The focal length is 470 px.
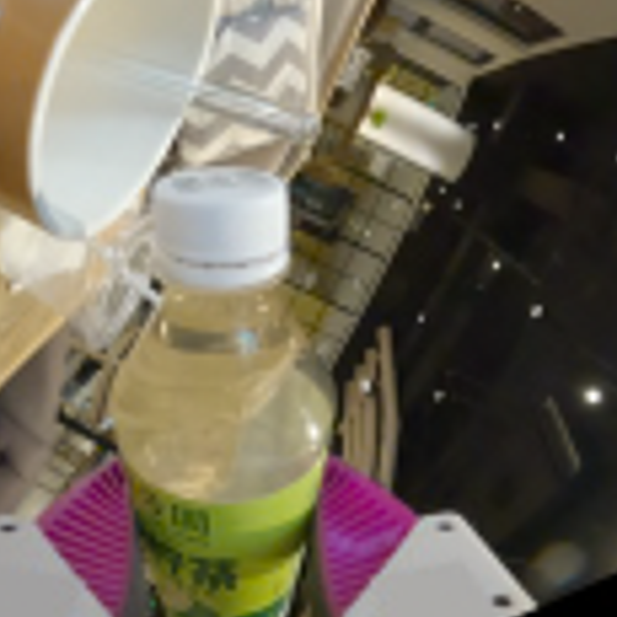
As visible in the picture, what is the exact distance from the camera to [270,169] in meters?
1.375

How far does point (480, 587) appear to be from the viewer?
76 mm

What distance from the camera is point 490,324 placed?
12.702 ft

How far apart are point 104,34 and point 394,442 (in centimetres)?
466.4

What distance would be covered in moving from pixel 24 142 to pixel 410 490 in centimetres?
436.7

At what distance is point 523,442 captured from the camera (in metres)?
2.873

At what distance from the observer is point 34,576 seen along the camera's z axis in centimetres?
6.9

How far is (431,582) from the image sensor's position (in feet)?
0.260

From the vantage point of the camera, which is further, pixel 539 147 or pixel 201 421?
pixel 539 147

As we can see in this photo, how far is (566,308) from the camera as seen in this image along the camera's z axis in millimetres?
2955

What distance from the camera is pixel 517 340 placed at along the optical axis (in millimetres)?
3413

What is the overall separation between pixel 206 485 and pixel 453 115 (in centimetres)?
664.7

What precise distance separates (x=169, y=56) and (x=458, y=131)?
5.405 metres

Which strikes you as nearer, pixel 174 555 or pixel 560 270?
pixel 174 555

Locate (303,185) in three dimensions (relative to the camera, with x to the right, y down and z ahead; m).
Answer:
(-0.045, -1.663, 6.220)

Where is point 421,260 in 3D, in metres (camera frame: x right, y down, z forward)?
(1.514, -0.615, 6.104)

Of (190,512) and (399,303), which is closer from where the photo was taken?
(190,512)

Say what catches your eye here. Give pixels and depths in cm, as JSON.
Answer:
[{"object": "bottle", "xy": [217, 426], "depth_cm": 9.0}]
